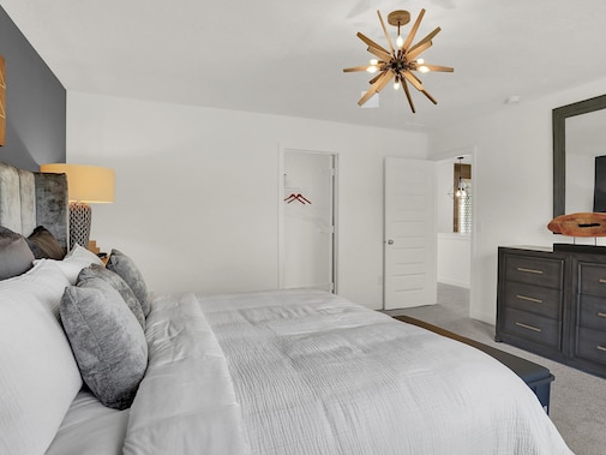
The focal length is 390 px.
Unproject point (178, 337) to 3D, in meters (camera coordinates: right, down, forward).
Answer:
(-0.47, 0.42, 1.51)

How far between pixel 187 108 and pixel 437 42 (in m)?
2.75

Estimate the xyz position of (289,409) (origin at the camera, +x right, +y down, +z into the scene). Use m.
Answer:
(-0.04, 0.53, 1.12)

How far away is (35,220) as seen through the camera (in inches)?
96.8

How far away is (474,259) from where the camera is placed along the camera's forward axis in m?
4.58

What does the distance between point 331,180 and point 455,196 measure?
3843 millimetres

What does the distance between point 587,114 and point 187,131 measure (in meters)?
3.98

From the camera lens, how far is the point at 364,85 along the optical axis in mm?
3636

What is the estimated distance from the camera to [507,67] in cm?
308

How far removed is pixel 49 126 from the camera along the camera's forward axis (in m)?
3.38

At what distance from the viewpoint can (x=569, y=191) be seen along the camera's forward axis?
353 cm

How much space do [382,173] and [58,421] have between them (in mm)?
4714

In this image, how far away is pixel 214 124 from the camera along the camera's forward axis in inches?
175

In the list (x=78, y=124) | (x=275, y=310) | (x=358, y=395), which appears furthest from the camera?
(x=78, y=124)

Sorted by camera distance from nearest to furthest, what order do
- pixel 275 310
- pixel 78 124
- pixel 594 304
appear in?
1. pixel 275 310
2. pixel 594 304
3. pixel 78 124

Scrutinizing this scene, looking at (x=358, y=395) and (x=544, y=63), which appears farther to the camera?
(x=544, y=63)

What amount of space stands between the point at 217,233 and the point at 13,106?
2217 mm

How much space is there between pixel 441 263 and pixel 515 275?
4.12 m

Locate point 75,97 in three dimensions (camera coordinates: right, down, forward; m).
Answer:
(-2.24, -1.28, 3.99)

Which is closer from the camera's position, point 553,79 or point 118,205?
point 553,79

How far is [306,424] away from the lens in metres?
1.09

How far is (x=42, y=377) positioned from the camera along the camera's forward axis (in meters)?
0.99

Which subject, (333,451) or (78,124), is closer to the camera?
(333,451)
